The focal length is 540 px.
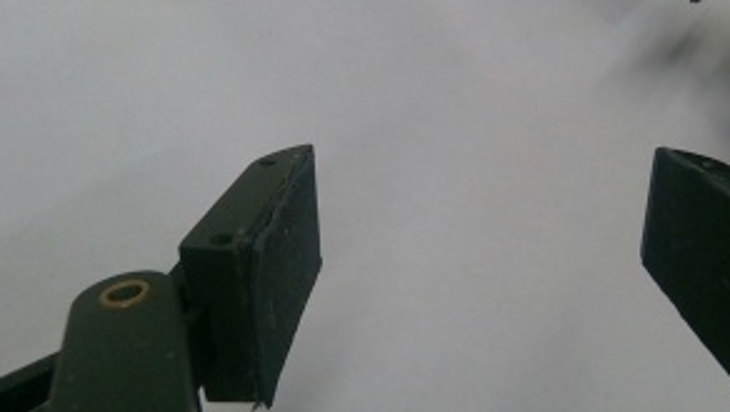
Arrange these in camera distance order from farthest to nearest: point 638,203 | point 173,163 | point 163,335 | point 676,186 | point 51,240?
point 638,203 > point 173,163 > point 51,240 > point 676,186 > point 163,335

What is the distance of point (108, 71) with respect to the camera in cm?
18.2

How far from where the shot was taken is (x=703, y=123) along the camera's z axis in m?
0.294

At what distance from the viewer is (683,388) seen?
0.198m

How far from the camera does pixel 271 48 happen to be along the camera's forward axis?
0.209 meters

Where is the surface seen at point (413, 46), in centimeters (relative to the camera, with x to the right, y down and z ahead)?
(2.2, -7.1, 23.8)

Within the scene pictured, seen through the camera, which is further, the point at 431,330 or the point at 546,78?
the point at 546,78

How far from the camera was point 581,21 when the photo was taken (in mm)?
299

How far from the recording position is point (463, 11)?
0.264 meters

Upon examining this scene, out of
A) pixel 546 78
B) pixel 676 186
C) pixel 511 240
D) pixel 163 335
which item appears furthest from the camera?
pixel 546 78

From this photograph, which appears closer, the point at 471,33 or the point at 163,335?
the point at 163,335

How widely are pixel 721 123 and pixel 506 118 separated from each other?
16.3 cm

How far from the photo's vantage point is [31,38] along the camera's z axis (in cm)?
17.8

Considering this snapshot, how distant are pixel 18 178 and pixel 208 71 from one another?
0.067m

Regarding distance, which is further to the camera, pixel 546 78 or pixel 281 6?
pixel 546 78

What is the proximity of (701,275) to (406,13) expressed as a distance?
0.644 feet

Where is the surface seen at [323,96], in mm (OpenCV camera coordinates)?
(-15, -42, 207)

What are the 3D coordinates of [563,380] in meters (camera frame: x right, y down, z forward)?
(0.068, 0.060, 0.182)

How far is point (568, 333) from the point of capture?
7.56 inches

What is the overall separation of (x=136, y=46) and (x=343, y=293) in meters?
0.109

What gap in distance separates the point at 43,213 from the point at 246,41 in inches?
3.62

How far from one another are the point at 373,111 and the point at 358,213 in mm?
47

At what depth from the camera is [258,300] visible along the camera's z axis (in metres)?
0.075
